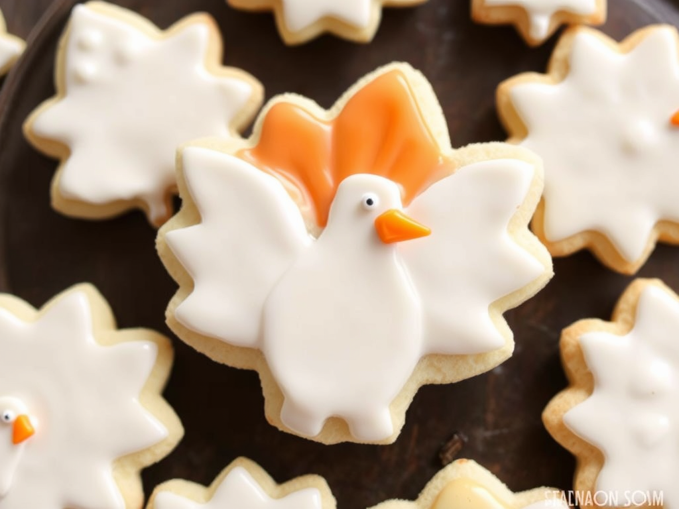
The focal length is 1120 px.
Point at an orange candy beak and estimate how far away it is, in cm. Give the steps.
Pixel: (398, 227)
Edge pixels: (374, 223), (430, 232)
Size in pixels = sqrt((430 - 374)^2 + (232 - 223)^2) = 57 px
Physical size ≈ 1.3 cm
Distance = focal length * physical size / size in pixels = 1120 * 1.3 / 57 = 25.5 cm
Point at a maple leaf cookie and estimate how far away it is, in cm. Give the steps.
Pixel: (354, 254)
Edge pixels: (172, 300), (533, 207)
Size in pixels = sqrt((533 - 172)^2 + (300 - 207)^2) = 373 px
Physical size ≈ 8.9 cm
Distance = focal length * physical size / size in pixels = 1120 * 8.9 / 373 = 26.7 cm
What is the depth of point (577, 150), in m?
0.291
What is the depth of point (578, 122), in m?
0.292
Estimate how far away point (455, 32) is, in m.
0.309
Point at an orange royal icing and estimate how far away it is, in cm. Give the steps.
Pixel: (349, 143)
Edge pixels: (241, 157), (430, 132)
Size in pixels = sqrt((430 - 241)^2 + (157 - 132)^2) = 191 px
Physical size ≈ 4.6 cm
Distance = focal length * physical size / size in pixels = 1120 * 4.6 / 191 = 27.0 cm
